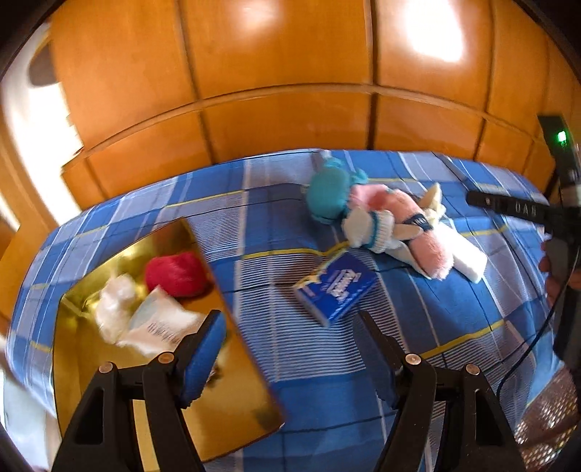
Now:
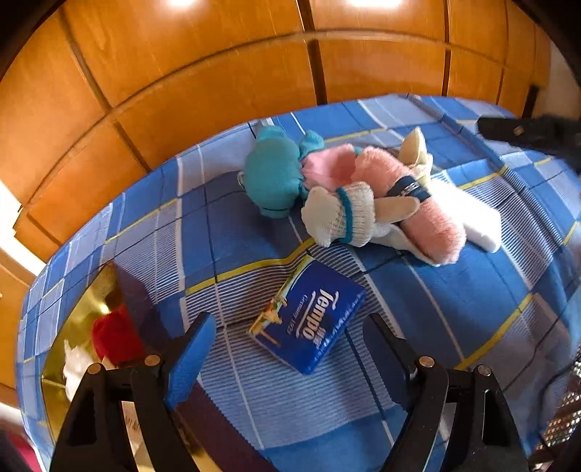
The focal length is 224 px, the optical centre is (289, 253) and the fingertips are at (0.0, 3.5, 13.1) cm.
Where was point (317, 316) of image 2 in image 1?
[344, 283]
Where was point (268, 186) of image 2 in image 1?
[322, 200]
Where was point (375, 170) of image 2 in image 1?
[398, 205]
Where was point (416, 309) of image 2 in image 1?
[409, 302]
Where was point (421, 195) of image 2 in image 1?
[425, 227]
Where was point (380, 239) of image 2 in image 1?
[392, 251]
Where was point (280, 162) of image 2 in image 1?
[335, 186]
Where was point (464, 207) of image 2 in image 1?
[458, 245]
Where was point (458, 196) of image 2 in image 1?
[457, 238]
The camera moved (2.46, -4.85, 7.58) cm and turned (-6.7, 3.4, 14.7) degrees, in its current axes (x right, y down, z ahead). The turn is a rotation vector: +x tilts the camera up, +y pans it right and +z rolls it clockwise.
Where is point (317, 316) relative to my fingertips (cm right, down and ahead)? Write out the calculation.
Same point in image 1: (344, 283)
Lens distortion: small
Corrected for the turn = (344, 283) rotated by (6.7, -3.4, -14.7) degrees = (332, 244)
Disparity in y = 244 − 316 = -72 px
Pixels from centre = 244 − 253 = -9 px
Depth = (focal length × move down − pixels from centre × move ahead) / disparity = (224 × (-4.85) − (-9) × 7.58) / (-72) = (-1086.4 − (-68.22)) / (-72) = -1018.18 / (-72) = 14.1 cm
Right of the camera = (x − centre x) × depth / focal length = (317 − 289) × 14.1 / 224 = 1.8 cm
Down from the camera = (y − centre y) × depth / focal length = (316 − 253) × 14.1 / 224 = 4.0 cm
Offset = (right, down, depth) − fingertips = (1.8, 4.0, 14.1) − (0.0, 3.5, 13.1) = (1.8, 0.5, 1.0) cm
Is that point where the fingertips would close? maybe
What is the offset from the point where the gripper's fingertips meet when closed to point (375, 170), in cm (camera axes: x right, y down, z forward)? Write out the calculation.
Same point in image 1: (398, 205)
Lens distortion: too large to triangulate
Estimated depth ≈ 17.2 cm
Right of the camera ≈ 7.4 cm
Down from the camera ≈ -7.1 cm
Offset = (right, down, depth) − fingertips = (7.4, -7.1, 17.2) − (0.0, 3.5, 13.1) = (7.4, -10.6, 4.1) cm
Is that point where the fingertips would close? no
